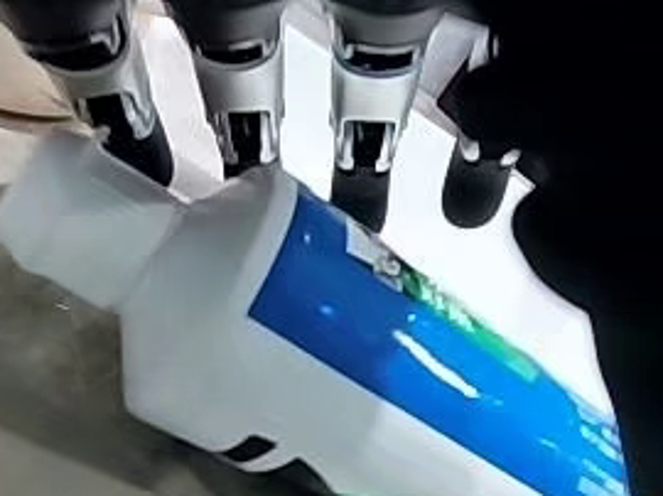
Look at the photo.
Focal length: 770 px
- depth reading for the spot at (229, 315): 0.143 meters
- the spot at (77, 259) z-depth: 0.145 meters
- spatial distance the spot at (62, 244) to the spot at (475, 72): 0.098 meters
